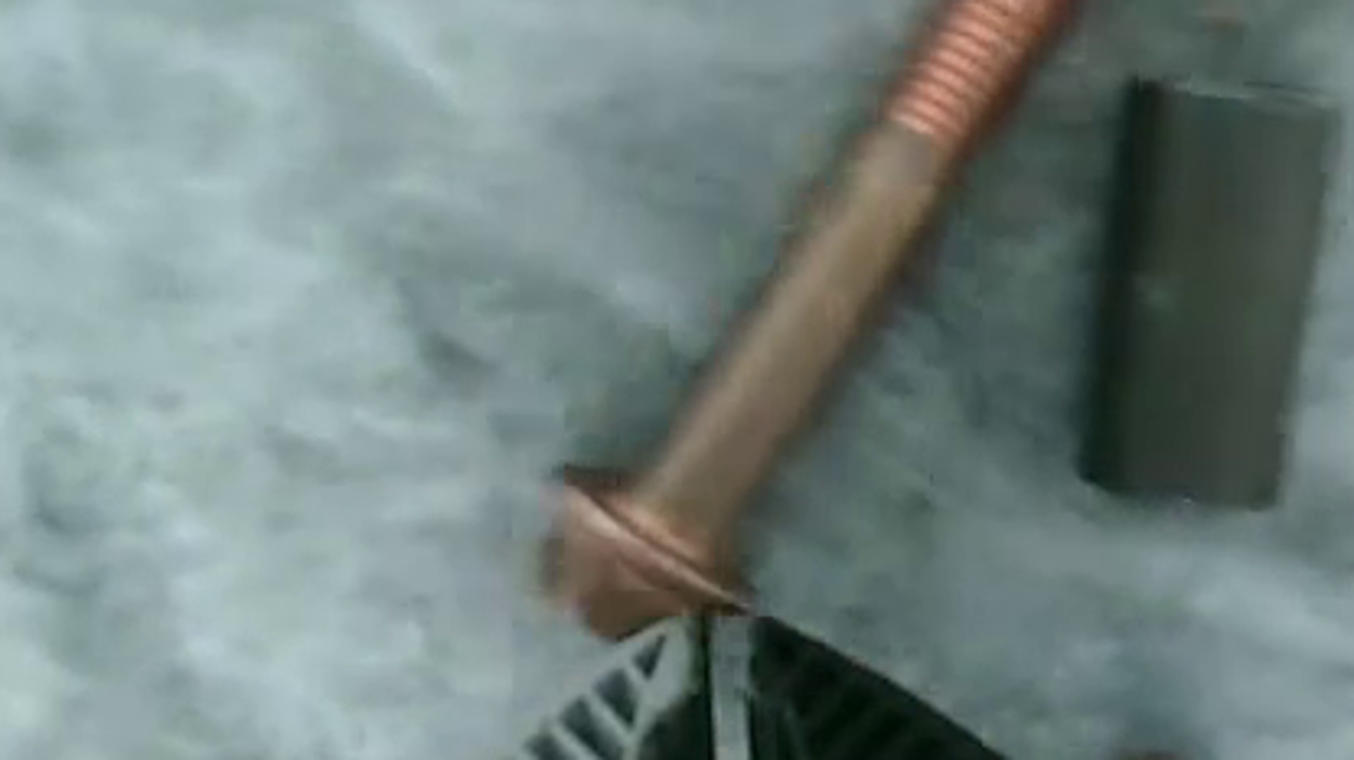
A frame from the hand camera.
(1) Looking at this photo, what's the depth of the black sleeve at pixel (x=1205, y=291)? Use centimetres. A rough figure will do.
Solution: It's roughly 13 centimetres from the lens.
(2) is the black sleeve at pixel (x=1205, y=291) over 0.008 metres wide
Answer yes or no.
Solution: yes
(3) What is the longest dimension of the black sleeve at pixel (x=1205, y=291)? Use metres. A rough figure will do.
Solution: I'd guess 0.04 metres.
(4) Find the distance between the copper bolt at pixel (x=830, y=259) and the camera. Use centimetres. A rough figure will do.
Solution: 13 centimetres.
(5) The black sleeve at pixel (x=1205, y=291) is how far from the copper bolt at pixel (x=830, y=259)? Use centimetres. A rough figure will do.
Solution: Close to 3 centimetres.
